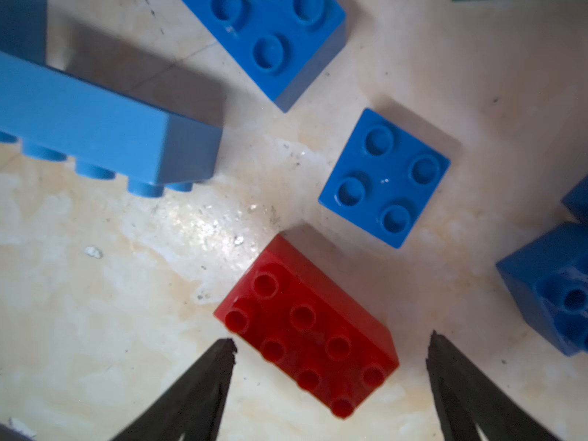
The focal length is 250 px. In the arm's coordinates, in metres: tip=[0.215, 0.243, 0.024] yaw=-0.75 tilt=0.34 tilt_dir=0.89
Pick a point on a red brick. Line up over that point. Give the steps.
Red brick: at (306, 340)
Going straight down, the gripper lands at: (328, 358)
Offset right in the image ≈ -0.007 m
Offset up in the image ≈ 0.012 m
Image right, in the arm's axes = (cos(yaw), sin(yaw)) = (cos(-0.75), sin(-0.75)) = (0.732, -0.682)
Image up, in the arm's axes = (-sin(yaw), cos(yaw)) = (0.682, 0.732)
Move = offset right × image right + offset up × image up = -0.007 × (0.732, -0.682) + 0.012 × (0.682, 0.732) = (0.003, 0.014) m
Target = tip + move = (0.215, 0.243) + (0.003, 0.014) = (0.218, 0.257) m
Distance to move = √(0.003² + 0.014²) = 0.014 m
Lined up already (within 0.02 m)? 0.014 < 0.02, so yes
